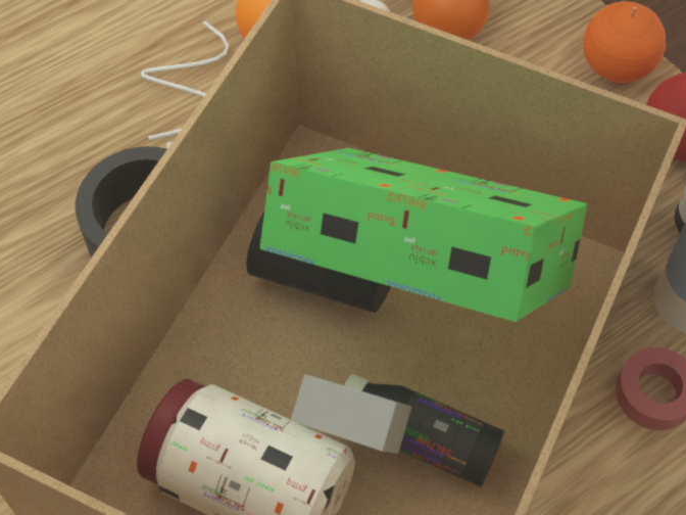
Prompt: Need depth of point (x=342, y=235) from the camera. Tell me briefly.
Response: From the lens, point (x=342, y=235) is about 72.6 centimeters away.

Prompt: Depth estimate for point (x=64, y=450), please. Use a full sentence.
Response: Relative to the camera, point (x=64, y=450) sits at a depth of 77.7 centimeters.

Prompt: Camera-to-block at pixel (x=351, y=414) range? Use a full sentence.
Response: Relative to the camera, the block at pixel (x=351, y=414) sits at a depth of 75.4 centimeters.

